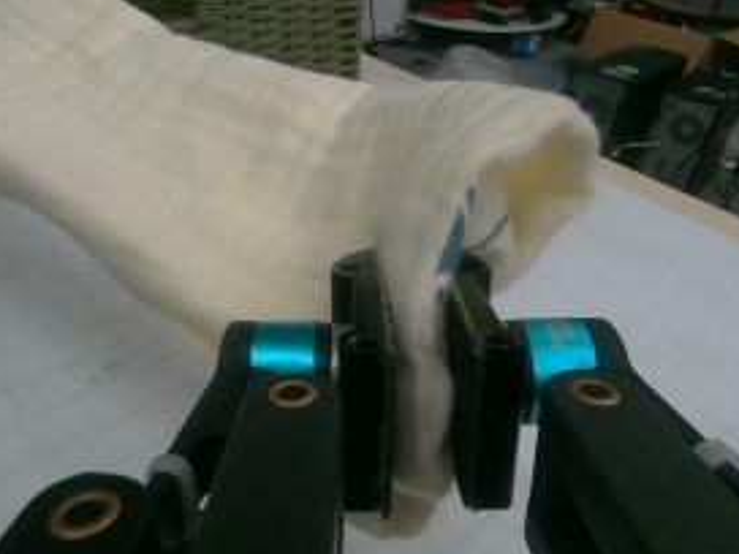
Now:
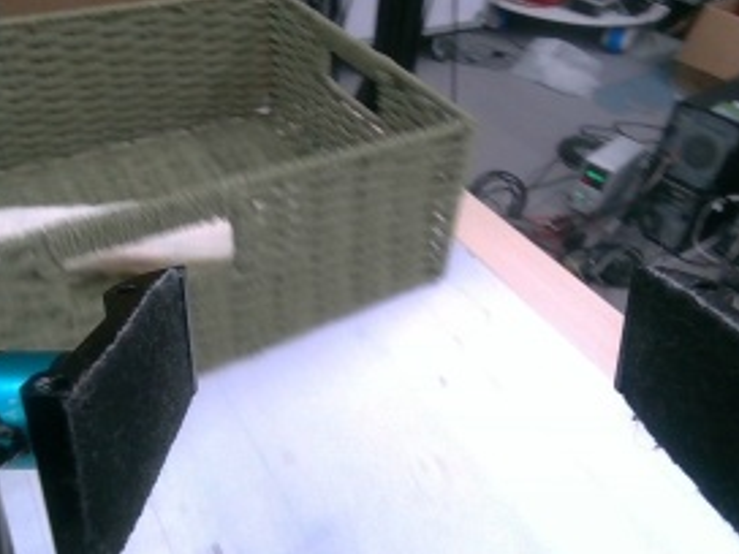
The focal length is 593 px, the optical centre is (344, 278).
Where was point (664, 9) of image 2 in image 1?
[562, 17]
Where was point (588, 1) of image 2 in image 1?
[494, 11]
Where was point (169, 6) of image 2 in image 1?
out of view
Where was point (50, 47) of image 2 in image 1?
out of view
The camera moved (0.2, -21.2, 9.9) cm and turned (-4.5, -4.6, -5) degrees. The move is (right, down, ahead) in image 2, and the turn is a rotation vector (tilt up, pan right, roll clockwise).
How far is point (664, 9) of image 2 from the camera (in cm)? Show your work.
Same point in image 1: (562, 17)
Lens distortion: small
Without the rotation = (562, 17) rotated by (4.5, 4.6, 5) degrees = (654, -27)
Parallax in y = -27 − 9 = -36 px
Pixels from centre = -27 − 278 = -305 px
Depth = (focal length × move down − pixels from centre × move ahead) / parallax = (593 × (-21.2) − (-305) × 9.9) / (-36) = (-12571.6 − (-3019.5)) / (-36) = -9552.1 / (-36) = 265.3 cm
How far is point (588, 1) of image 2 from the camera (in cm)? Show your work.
Same point in image 1: (494, 11)
Lens distortion: small
Without the rotation = (494, 11) rotated by (4.5, 4.6, 5) degrees = (580, -38)
Parallax in y = -38 − 1 = -39 px
Pixels from centre = -38 − 278 = -316 px
Depth = (focal length × move down − pixels from centre × move ahead) / parallax = (593 × (-21.2) − (-316) × 9.9) / (-39) = (-12571.6 − (-3128.4)) / (-39) = -9443.2 / (-39) = 242.1 cm
